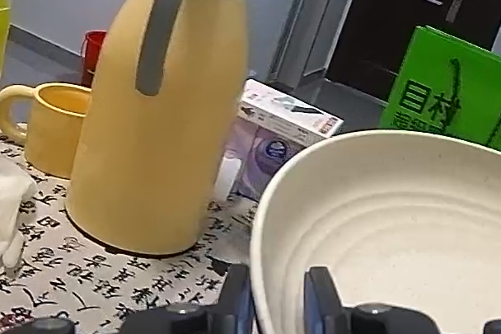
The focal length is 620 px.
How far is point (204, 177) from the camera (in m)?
0.60
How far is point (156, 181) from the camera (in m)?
0.56
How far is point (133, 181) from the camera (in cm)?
55.9
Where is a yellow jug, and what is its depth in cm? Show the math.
Pixel: (160, 107)
Edge pixels: (98, 62), (239, 99)
Apparent size = sqrt((239 - 98)^2 + (99 - 62)^2) = 146 px
True size: about 13.6 cm
Distance from the camera = focal length * true size / apparent size = 620 * 13.6 / 146 = 57.8 cm
